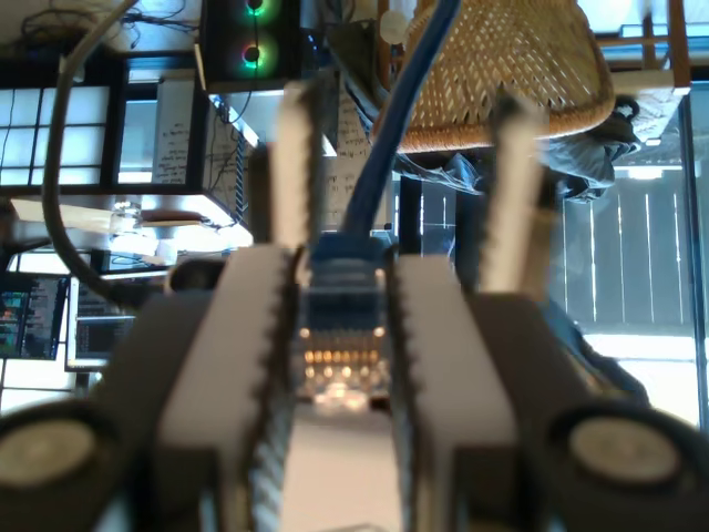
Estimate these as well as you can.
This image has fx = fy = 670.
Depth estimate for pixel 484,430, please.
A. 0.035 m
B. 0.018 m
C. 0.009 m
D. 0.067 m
D.
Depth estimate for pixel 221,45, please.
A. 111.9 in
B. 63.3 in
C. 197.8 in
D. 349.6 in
B.
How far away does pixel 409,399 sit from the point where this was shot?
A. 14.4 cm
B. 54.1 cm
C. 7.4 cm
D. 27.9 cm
C.
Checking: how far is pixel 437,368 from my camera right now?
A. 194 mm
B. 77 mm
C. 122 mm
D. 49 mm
B.
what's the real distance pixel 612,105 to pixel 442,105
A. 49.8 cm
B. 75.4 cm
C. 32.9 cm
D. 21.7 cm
C.
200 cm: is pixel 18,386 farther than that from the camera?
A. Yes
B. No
A.
